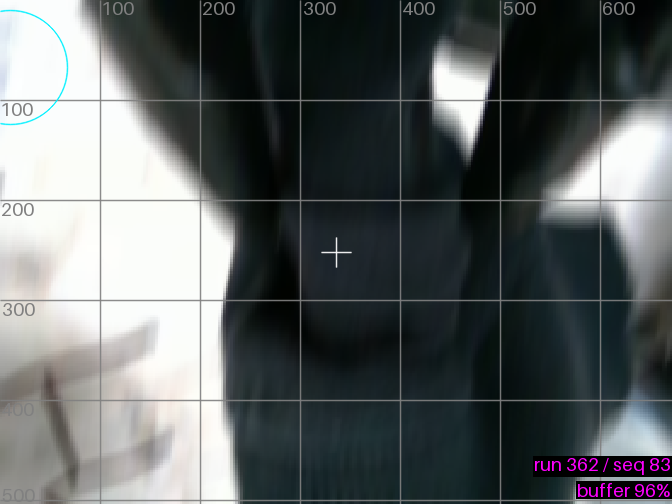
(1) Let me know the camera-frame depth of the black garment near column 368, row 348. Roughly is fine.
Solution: 7 cm
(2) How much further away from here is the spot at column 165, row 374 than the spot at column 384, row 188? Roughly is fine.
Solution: 92 cm
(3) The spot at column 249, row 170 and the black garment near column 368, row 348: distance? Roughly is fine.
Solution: 4 cm
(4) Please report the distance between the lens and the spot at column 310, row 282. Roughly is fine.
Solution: 8 cm
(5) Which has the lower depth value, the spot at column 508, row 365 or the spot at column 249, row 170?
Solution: the spot at column 249, row 170
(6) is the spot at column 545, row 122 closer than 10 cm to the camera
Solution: yes
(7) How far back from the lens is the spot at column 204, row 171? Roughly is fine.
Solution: 7 cm
